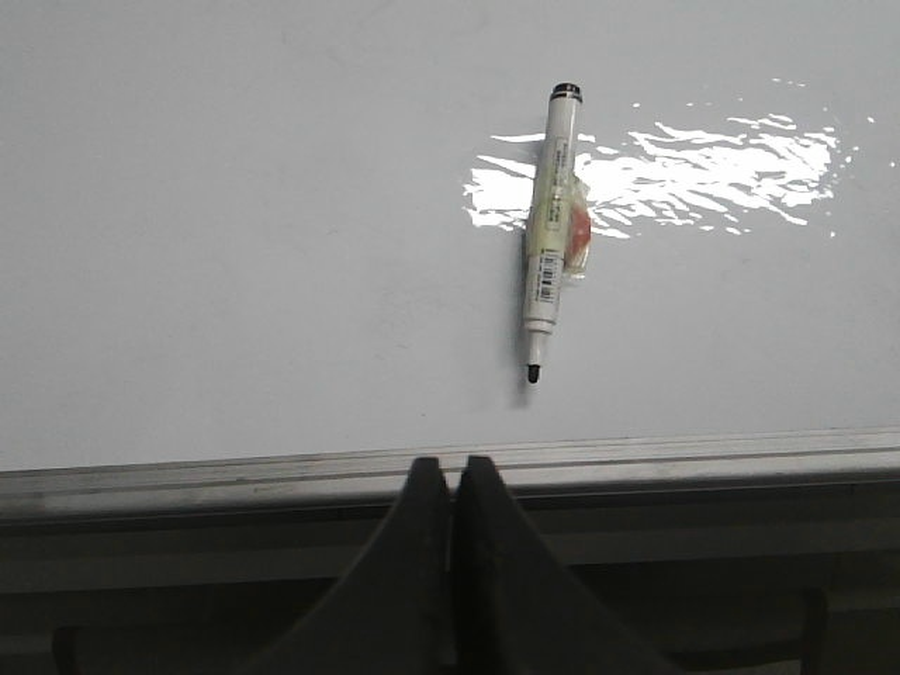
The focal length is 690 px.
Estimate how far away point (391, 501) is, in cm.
28.7
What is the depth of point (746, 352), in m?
0.312
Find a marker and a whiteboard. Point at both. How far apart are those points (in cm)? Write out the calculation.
Marker: at (551, 197), depth ≈ 31.0 cm
Whiteboard: at (260, 197), depth ≈ 33.2 cm
Offset in the image plane ≈ 13.6 cm
Depth offset = 33.2 - 31.0 = 2.2 cm
Straight-line distance = sqrt(offset in the image plane^2 + depth offset^2) = sqrt(13.6^2 + 2.2^2) = 13.8 cm
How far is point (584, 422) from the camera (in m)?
0.301
